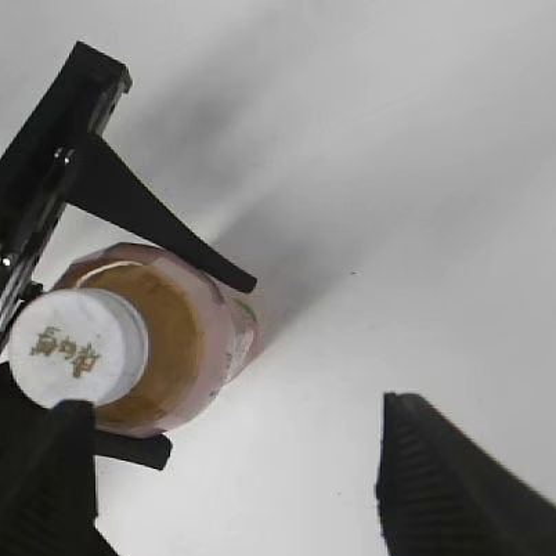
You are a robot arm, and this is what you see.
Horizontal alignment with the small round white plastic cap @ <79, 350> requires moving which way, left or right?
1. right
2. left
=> 2.
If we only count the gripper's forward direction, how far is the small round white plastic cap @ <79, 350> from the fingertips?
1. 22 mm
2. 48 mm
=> 2.
